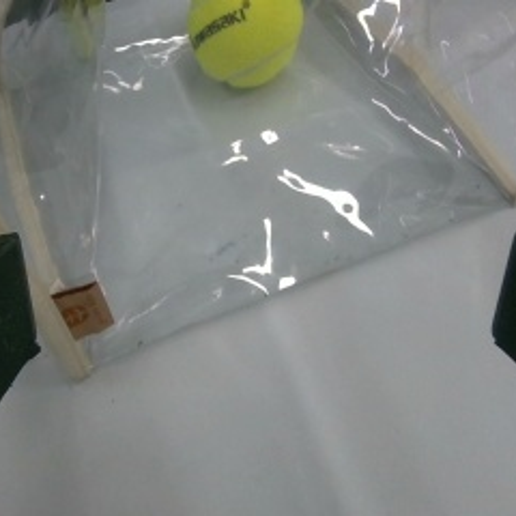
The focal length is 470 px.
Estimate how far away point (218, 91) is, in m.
0.30
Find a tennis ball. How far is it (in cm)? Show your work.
Location: (244, 31)
Edges: (192, 44), (295, 44)
Size in pixels = 295 - 192 = 103 px
Real size ≈ 5.8 cm
Distance from the camera = focal length × real size / size in pixels = 470 × 5.8 / 103 = 26.5 cm
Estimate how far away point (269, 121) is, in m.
0.28
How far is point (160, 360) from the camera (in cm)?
21.8
